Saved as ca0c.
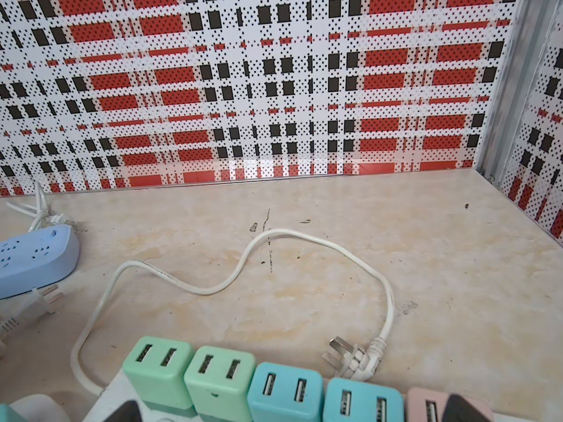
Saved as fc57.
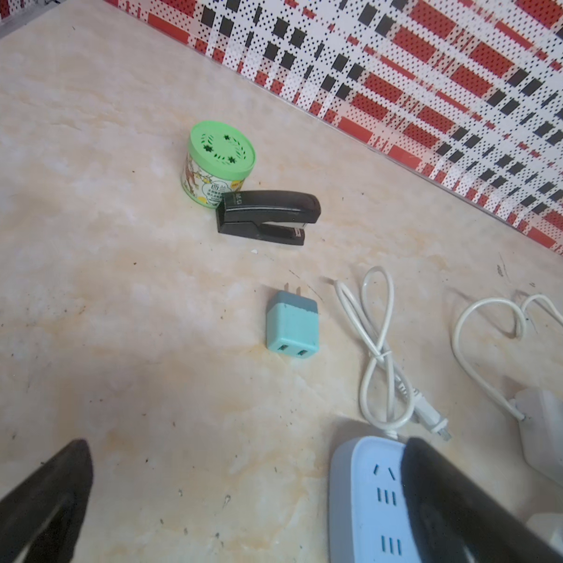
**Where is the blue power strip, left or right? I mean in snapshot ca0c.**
left

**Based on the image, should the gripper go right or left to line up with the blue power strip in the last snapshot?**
right

